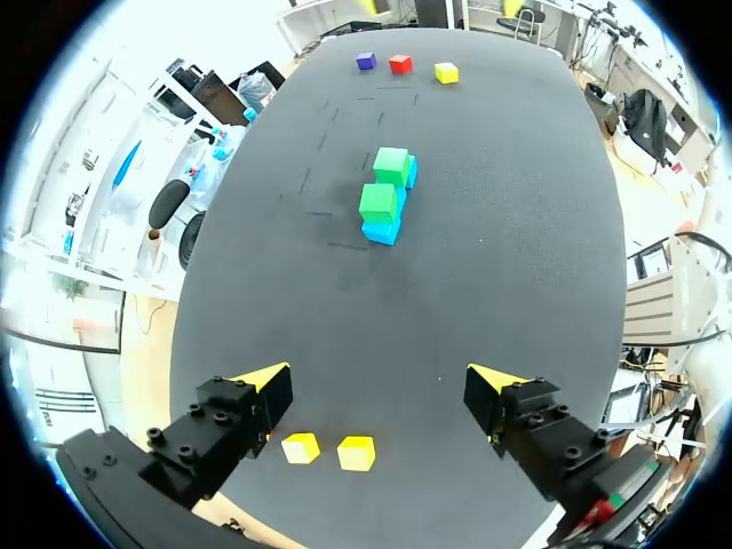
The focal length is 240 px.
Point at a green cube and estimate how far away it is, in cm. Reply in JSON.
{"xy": [378, 208], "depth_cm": 21.0}
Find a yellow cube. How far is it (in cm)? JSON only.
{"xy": [357, 454], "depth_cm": 19.3}
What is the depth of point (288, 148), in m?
0.337
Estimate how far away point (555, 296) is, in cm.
20.9
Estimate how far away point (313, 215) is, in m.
0.294
